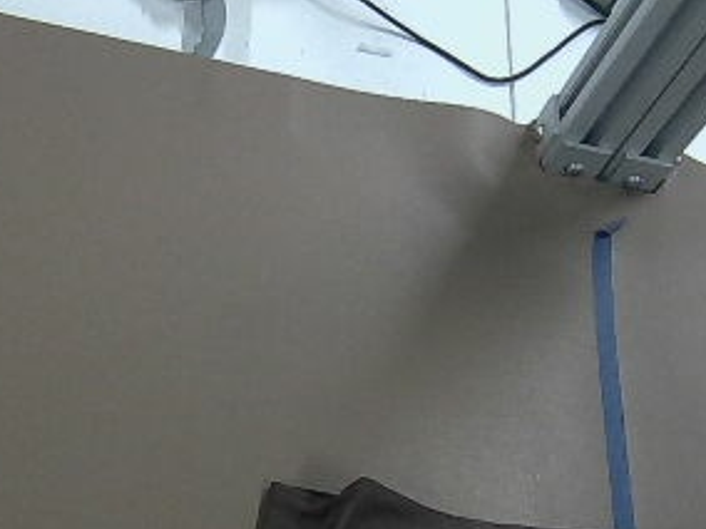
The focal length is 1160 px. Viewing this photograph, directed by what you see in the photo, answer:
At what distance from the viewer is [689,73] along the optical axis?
537 millimetres

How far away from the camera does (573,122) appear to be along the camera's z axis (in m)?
0.567

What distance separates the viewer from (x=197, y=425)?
462mm

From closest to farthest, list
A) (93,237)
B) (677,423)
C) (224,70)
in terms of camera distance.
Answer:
(93,237) < (677,423) < (224,70)

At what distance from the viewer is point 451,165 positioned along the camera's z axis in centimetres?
57.9

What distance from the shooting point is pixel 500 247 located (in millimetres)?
560

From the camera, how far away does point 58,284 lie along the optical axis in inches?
18.87

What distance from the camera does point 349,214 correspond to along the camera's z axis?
54.4 centimetres

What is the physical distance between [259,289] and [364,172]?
89mm

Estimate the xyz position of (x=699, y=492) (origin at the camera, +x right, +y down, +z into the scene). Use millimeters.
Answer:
(156, 103, 515)

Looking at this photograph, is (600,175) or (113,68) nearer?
(113,68)

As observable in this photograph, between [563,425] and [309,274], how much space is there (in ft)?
0.433

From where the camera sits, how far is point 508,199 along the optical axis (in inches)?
22.72

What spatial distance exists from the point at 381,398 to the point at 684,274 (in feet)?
0.609

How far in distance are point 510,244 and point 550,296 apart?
3.2cm

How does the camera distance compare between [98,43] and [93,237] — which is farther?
[98,43]

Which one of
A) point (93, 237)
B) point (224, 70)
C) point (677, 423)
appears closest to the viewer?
point (93, 237)

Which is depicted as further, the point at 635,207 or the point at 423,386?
the point at 635,207

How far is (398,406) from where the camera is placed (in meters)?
0.495

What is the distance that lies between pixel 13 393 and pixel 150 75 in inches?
7.06

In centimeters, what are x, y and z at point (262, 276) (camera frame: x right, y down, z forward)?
(-4.0, 0.6, 51.1)

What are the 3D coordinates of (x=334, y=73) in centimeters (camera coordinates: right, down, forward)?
(-1.2, -11.8, 74.0)

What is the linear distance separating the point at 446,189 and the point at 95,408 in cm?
20.9
